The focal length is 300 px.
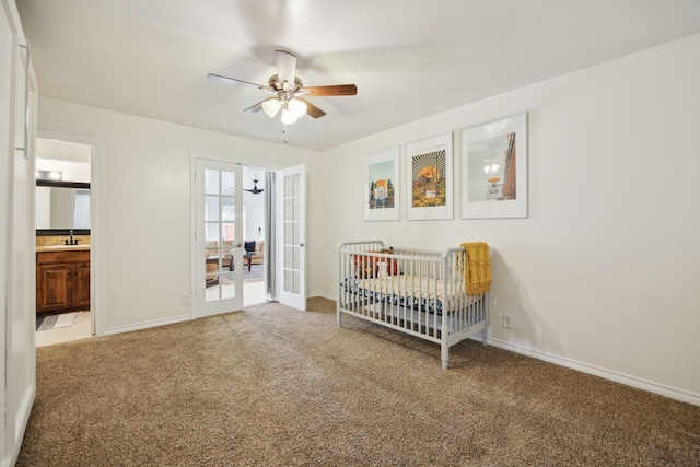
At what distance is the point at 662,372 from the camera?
198cm

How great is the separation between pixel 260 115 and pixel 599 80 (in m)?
2.95

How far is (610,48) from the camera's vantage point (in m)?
2.02

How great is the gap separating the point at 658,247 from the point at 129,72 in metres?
3.95

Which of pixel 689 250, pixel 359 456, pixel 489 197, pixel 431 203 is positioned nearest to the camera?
pixel 359 456

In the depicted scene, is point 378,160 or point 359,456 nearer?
point 359,456

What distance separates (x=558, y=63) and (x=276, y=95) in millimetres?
2069

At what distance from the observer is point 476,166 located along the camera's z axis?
2.88 meters

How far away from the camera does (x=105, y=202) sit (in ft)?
10.1

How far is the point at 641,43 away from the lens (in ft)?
6.44

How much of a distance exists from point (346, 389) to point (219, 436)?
0.80 meters

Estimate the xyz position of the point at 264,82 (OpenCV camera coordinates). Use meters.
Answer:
(-0.71, -1.25, 2.51)

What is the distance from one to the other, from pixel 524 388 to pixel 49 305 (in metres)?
5.10

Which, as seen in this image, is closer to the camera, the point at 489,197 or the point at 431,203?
the point at 489,197

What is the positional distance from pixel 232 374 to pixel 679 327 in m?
3.01

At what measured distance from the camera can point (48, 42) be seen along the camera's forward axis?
1.95 metres

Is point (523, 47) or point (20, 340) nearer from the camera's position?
point (20, 340)

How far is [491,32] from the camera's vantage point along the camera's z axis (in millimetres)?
1856

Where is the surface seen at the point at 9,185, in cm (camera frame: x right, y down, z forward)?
(-143, -20, 127)

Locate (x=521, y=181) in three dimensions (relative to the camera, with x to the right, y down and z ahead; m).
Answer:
(1.45, -0.45, 2.58)

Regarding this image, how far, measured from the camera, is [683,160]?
1.90m

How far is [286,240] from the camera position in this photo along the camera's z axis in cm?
438

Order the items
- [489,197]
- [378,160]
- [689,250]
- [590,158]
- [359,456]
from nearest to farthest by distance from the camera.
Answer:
[359,456], [689,250], [590,158], [489,197], [378,160]
